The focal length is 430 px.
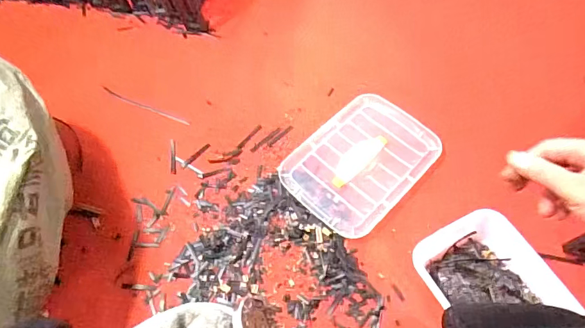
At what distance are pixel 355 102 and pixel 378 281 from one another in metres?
0.451

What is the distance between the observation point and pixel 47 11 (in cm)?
123.3

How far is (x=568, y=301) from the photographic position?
782mm

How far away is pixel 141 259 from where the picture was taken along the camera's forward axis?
855mm

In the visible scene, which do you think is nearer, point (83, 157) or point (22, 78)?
point (22, 78)

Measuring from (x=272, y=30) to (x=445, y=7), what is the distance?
1.943ft

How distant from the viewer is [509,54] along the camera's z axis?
1257 mm

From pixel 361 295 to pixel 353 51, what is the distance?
73.4 centimetres

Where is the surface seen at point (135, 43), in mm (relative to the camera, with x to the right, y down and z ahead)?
(-433, -334, 1188)

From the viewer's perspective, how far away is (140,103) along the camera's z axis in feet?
3.523

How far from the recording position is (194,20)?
1209 mm

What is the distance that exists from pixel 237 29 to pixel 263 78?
0.196m

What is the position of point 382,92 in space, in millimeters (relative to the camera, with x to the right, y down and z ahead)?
(244, -193, 1164)

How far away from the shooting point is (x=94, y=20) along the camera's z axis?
4.027ft

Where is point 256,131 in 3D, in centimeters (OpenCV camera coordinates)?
(-8.6, -7.8, 103.4)

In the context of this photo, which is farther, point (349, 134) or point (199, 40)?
point (199, 40)

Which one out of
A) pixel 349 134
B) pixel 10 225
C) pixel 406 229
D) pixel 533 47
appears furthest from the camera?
pixel 533 47

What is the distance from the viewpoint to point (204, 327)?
208mm

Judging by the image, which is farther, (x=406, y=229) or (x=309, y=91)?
(x=309, y=91)

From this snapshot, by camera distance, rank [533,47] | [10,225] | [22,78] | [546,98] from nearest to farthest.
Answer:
[10,225] < [22,78] < [546,98] < [533,47]

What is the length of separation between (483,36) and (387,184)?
0.693 metres

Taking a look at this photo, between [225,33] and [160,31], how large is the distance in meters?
0.185

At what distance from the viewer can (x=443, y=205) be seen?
94.9 centimetres
